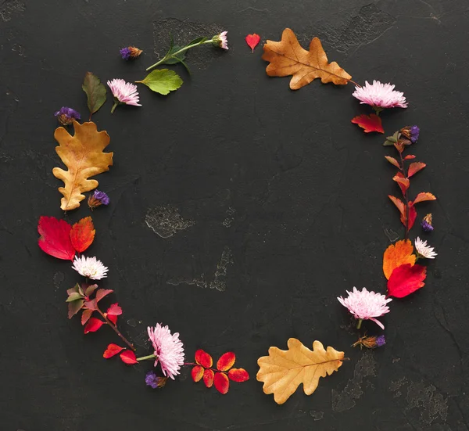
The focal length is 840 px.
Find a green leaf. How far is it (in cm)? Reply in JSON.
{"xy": [162, 81], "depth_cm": 95.9}
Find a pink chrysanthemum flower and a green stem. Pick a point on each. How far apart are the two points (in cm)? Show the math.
Pink chrysanthemum flower: at (166, 350), depth ≈ 91.0 cm
Green stem: at (177, 53), depth ≈ 96.3 cm
Offset across the image ≈ 33.0 cm
Depth offset = 96.3 - 91.0 = 5.3 cm
Total distance = sqrt(offset across the image^2 + depth offset^2) = sqrt(33.0^2 + 5.3^2) = 33.4 cm
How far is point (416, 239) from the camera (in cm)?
94.9
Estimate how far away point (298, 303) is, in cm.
93.8
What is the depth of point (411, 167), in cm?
95.6
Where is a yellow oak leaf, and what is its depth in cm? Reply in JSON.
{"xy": [302, 62], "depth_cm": 96.8}
